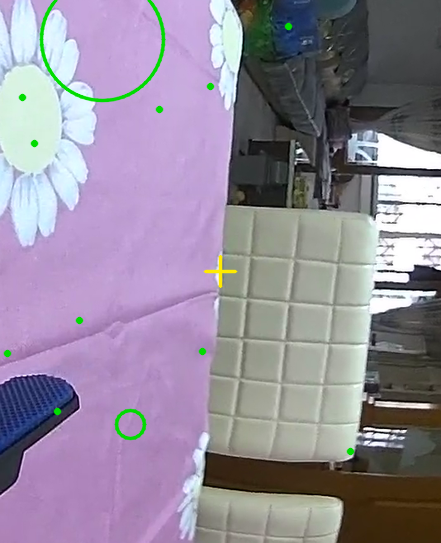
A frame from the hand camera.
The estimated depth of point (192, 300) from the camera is 0.550 meters.
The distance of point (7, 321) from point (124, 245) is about 0.141 meters.
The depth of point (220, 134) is 0.587 meters.
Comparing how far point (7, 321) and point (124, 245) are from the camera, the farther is point (124, 245).
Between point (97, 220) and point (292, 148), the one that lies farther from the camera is point (292, 148).
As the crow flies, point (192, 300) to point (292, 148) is 2.936 meters.
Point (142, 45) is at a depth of 0.372 meters.
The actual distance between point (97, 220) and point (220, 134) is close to 0.285 meters.
